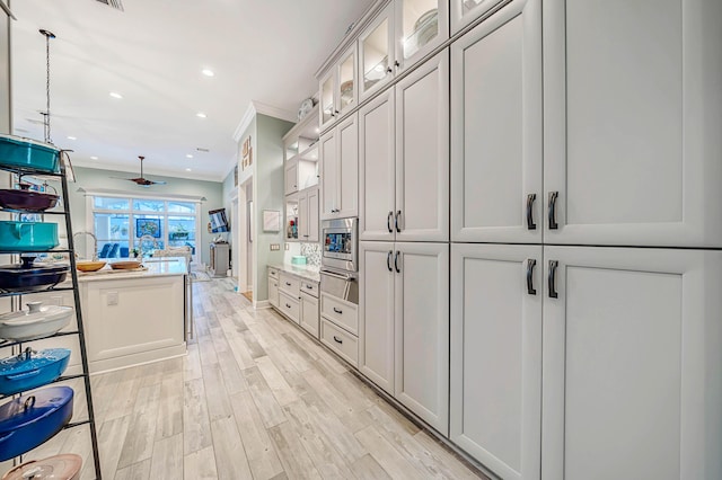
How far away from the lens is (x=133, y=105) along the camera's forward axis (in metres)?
4.16

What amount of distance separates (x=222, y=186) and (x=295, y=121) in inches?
237

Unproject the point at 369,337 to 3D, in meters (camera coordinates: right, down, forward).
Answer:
(0.07, 0.78, 2.13)

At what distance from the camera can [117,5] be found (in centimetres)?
232

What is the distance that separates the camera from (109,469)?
140 cm

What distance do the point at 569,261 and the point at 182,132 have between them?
6454 millimetres

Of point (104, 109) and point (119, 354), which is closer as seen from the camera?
point (119, 354)

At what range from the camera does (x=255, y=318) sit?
3920 mm

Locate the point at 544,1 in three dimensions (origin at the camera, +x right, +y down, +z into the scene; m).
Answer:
(0.74, -0.96, 1.08)

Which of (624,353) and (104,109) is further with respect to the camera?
(104,109)

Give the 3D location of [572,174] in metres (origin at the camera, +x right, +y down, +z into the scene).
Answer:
(0.81, -0.25, 1.02)

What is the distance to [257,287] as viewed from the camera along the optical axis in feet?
14.0

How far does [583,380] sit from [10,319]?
2.21 meters

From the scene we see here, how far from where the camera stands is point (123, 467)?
4.65ft

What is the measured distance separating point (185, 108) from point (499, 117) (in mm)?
4830

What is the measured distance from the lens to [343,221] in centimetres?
240

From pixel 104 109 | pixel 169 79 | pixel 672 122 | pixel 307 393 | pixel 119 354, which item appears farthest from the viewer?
pixel 104 109

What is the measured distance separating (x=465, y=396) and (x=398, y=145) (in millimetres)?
1546

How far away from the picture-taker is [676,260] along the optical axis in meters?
0.82

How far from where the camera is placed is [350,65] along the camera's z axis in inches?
98.7

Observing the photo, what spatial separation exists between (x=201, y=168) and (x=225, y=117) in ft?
14.1

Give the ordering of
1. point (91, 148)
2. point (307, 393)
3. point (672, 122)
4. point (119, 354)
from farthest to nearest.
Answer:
point (91, 148)
point (119, 354)
point (307, 393)
point (672, 122)
